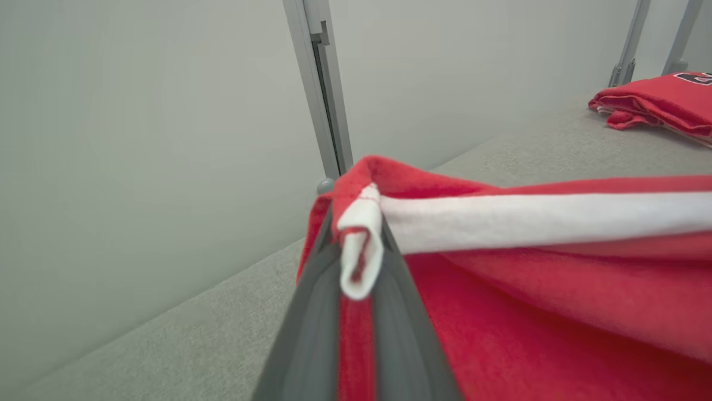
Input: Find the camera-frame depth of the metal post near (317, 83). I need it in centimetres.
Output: The camera is 47 cm from the metal post near (317, 83).
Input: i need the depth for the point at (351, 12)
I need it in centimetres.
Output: The point at (351, 12) sits about 44 cm away.
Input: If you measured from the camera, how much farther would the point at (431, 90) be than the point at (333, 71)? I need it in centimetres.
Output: Roughly 11 cm.
